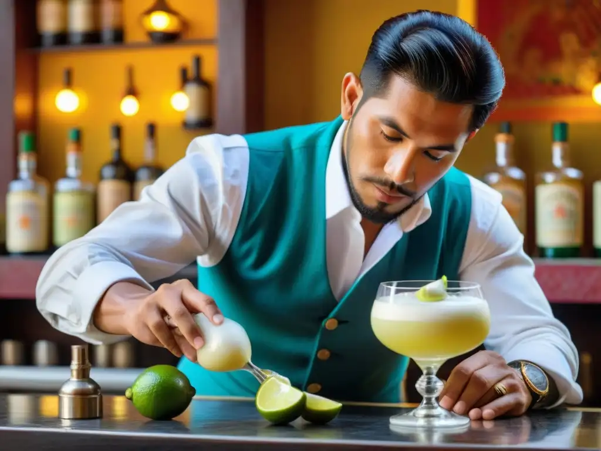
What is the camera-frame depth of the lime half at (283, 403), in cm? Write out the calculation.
Edge pixels: (260, 384), (301, 415)
Actual size parallel to the image plane ≈ 7.5 cm
Apparent size = √((301 − 260)² + (415 − 384)²) = 51 px
Focal length ≈ 840 px
Distance from the camera = focal length × actual size / apparent size = 840 × 7.5 / 51 = 123.5 cm
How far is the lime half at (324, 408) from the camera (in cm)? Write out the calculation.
Edge pixels: (305, 398), (341, 409)
Actual size parallel to the image plane ≈ 5.6 cm
Apparent size = √((341 − 305)² + (409 − 398)²) = 38 px
Distance from the camera = focal length × actual size / apparent size = 840 × 5.6 / 38 = 123.8 cm
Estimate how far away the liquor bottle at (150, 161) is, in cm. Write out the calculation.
Edge pixels: (153, 123), (134, 200)
Actual size parallel to the image plane ≈ 32.1 cm
Apparent size = √((153 − 134)² + (200 − 123)²) = 79 px
Distance from the camera = focal length × actual size / apparent size = 840 × 32.1 / 79 = 341.3 cm
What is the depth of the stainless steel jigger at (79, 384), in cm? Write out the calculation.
Edge pixels: (79, 345), (81, 419)
Actual size parallel to the image plane ≈ 11.5 cm
Apparent size = √((81 − 79)² + (419 − 345)²) = 74 px
Distance from the camera = focal length × actual size / apparent size = 840 × 11.5 / 74 = 130.5 cm
